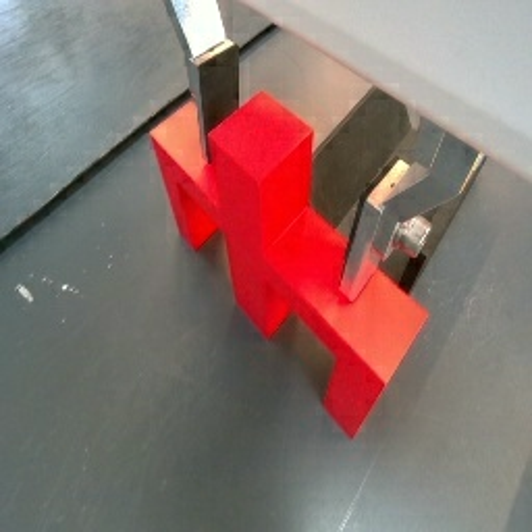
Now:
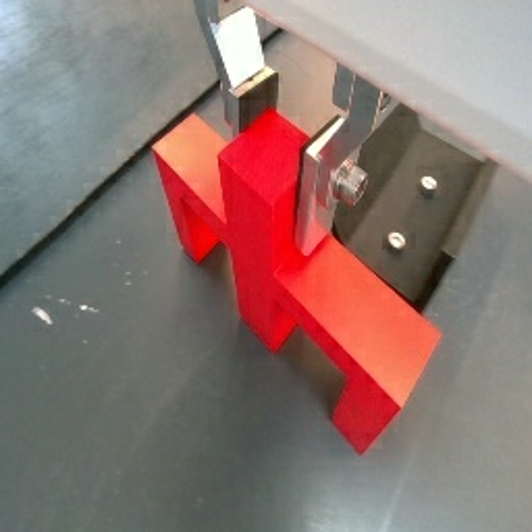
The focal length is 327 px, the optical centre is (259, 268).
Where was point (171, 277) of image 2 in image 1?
[152, 262]
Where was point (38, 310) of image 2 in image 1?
[20, 287]
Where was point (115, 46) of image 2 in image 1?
[107, 32]
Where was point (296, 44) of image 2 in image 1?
[292, 39]
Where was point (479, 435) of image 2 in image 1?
[447, 436]
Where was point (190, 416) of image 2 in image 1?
[160, 399]
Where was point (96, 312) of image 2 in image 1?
[76, 293]
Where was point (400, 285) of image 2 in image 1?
hidden
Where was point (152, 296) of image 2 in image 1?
[132, 279]
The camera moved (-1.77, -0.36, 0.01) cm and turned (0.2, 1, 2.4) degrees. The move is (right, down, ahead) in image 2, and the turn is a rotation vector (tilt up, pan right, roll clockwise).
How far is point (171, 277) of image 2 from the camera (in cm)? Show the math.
Same point in image 1: (152, 262)
Lens distortion: small
Without the rotation = (152, 262) rotated by (-0.2, -1, -2.4) degrees = (146, 268)
Parallax in x = 146 − 171 = -25 px
Pixels from centre = 146 − 259 = -113 px
Depth = (focal length × move right − pixels from centre × move ahead) / parallax = (327 × (-1.77) − (-113) × 0.01) / (-25) = (-578.79 − (-1.13)) / (-25) = -577.66 / (-25) = 23.1 cm
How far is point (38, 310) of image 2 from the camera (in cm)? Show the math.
Same point in image 1: (20, 287)
Lens distortion: small, but non-square pixels can throw off triangulation
Depth ≈ 21.9 cm
